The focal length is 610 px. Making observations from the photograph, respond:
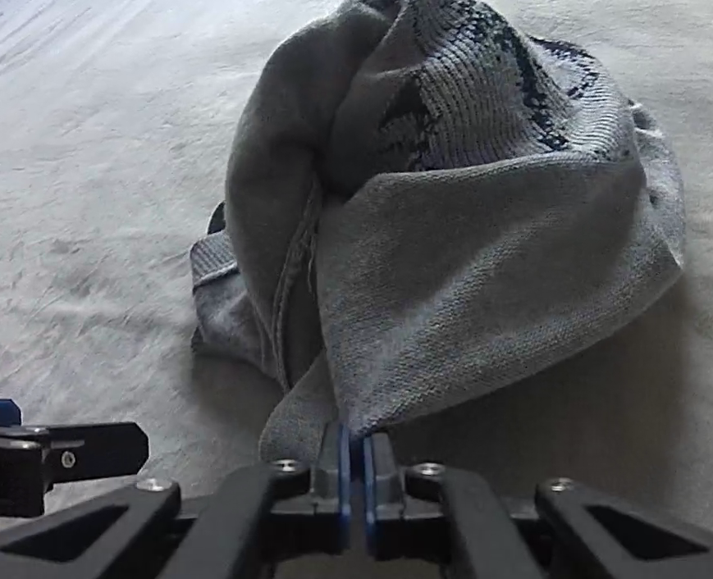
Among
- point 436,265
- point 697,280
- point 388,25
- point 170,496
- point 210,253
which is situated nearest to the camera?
point 170,496

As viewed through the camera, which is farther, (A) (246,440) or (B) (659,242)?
(A) (246,440)

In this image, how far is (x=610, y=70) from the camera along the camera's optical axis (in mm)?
341

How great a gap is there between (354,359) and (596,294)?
0.070m

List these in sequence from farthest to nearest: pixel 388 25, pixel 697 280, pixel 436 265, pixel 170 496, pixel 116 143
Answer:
pixel 116 143
pixel 697 280
pixel 388 25
pixel 436 265
pixel 170 496

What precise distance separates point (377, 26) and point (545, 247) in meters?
0.088

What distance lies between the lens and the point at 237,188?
19.0 cm

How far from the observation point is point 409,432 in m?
0.215

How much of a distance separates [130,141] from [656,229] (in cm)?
39.5

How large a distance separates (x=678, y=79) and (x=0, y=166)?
56.2 centimetres

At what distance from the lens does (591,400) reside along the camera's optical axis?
0.217 metres

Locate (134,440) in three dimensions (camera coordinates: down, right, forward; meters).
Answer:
(0.051, -0.075, 0.192)

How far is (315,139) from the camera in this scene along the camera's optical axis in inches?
7.11

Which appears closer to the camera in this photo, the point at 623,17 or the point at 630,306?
the point at 630,306

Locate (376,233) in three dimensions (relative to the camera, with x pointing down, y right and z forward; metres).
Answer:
(-0.015, 0.005, 0.160)

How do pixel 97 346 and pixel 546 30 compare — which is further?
pixel 546 30

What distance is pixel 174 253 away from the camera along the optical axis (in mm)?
340

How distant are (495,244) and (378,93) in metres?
0.057

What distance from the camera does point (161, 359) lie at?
0.954 feet

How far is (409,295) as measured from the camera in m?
0.156

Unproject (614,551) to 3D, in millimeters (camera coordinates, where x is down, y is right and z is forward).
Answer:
(33, 32, 66)

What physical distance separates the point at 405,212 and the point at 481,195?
2.1 cm

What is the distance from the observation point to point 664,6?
0.375m
